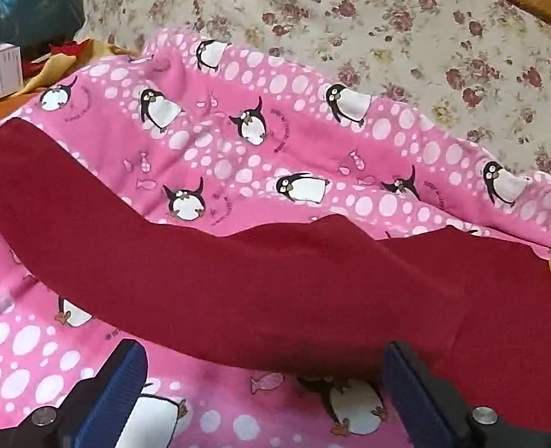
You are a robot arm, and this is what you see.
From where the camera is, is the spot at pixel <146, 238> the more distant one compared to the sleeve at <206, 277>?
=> yes
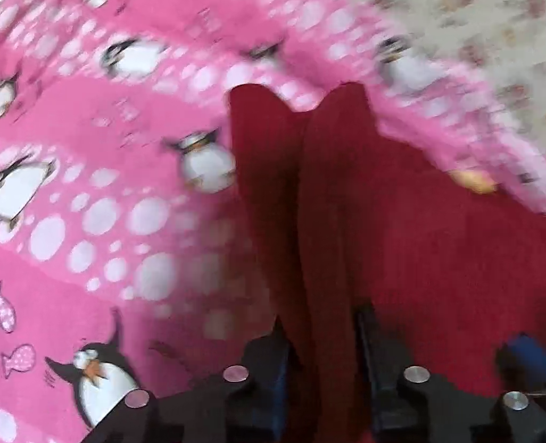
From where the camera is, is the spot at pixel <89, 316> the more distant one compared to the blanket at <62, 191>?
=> no
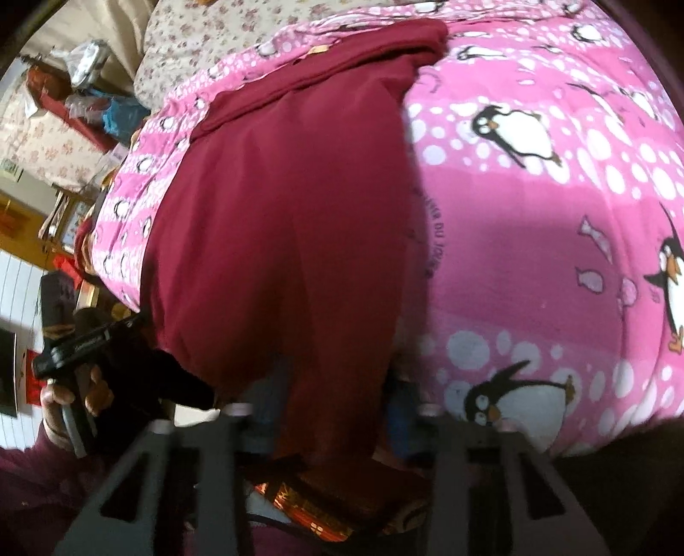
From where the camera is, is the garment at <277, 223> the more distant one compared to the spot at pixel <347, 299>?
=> yes
